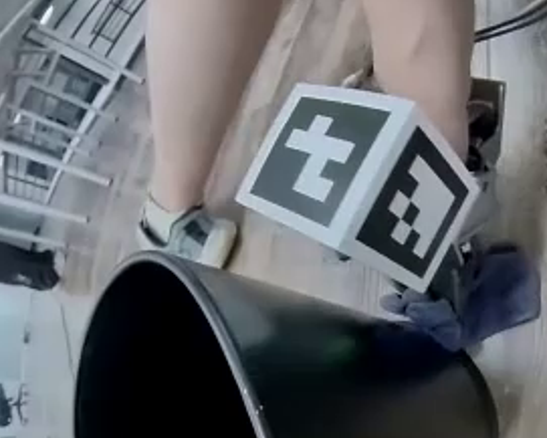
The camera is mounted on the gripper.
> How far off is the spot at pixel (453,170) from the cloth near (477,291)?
14.6 centimetres.
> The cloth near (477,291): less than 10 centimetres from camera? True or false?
False.
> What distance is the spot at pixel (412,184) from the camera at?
11.8 centimetres.
